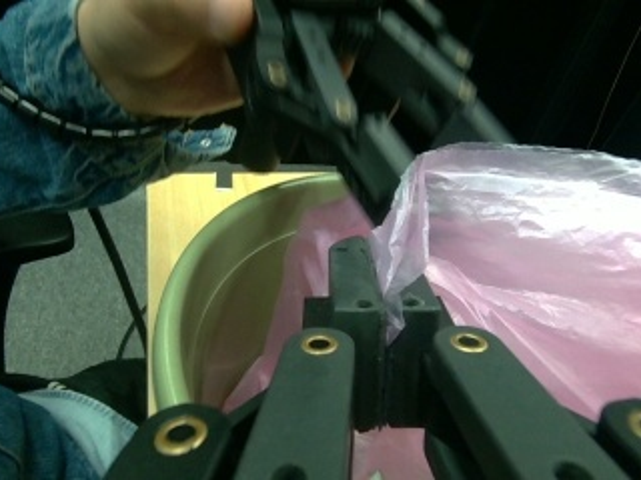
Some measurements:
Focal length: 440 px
what depth is the surface at (607, 369) at

Approximately 11.8 centimeters

What distance separates the surface at (431, 95) from the camera?

Approximately 16.7 centimeters

Please report the distance between the lens and the surface at (237, 191).

Approximately 56.2 centimeters

Which has the lower depth value, the surface at (71, 119) or the surface at (93, 377)?

The surface at (71, 119)

Is the surface at (639, 29) or is the surface at (51, 247) the farther one from the camera?

The surface at (639, 29)

